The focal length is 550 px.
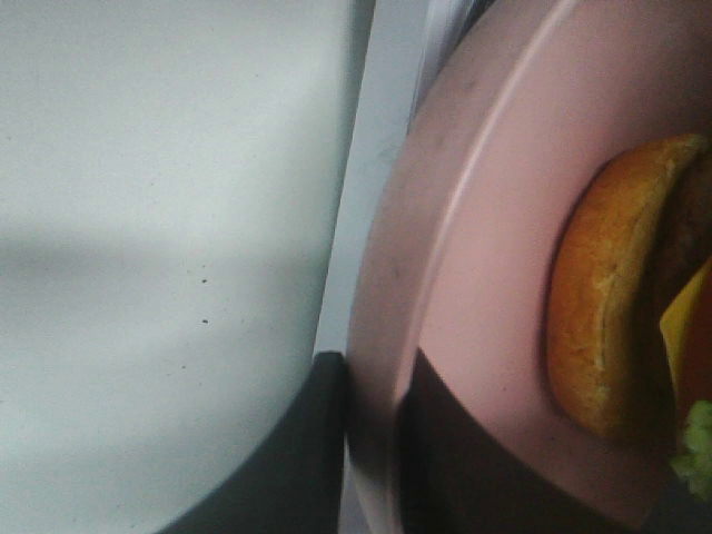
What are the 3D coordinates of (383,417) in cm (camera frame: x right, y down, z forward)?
(0.5, 2.9, 9.5)

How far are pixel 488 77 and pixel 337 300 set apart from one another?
105 mm

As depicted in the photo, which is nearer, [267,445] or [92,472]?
[267,445]

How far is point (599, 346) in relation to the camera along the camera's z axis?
15.5cm

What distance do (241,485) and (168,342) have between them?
4.12 inches

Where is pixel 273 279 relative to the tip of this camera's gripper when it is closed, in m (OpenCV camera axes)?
(-0.028, -0.021, 0.063)

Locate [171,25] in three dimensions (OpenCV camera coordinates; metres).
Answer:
(-0.049, -0.059, 0.148)

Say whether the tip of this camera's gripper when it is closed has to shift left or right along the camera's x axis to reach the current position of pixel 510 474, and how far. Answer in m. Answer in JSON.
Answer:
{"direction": "right", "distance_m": 0.020}

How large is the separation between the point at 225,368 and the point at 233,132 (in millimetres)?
74

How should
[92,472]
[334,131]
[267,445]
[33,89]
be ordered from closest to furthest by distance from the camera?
[267,445]
[33,89]
[92,472]
[334,131]

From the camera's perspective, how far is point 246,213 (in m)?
0.172

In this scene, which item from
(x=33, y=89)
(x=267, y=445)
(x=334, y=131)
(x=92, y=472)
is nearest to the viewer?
(x=267, y=445)

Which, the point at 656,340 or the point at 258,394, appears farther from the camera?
the point at 258,394

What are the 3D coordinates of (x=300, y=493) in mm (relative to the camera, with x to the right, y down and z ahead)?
(-7, 30, 68)

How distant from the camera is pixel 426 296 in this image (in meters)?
0.087

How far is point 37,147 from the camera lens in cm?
13.4

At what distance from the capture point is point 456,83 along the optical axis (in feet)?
0.326

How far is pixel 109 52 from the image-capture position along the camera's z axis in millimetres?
140

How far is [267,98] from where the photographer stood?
16.9 cm

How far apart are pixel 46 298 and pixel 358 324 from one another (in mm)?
87

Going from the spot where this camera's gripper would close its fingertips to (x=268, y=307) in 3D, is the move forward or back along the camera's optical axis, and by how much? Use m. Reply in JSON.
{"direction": "forward", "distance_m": 0.064}

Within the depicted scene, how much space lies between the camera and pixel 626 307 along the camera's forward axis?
154 mm

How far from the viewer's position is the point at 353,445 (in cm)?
10.5

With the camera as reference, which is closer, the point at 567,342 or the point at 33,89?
the point at 33,89

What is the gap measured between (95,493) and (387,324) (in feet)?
0.384

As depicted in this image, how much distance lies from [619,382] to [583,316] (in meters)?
0.021

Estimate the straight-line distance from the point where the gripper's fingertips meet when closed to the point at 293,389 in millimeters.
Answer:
84
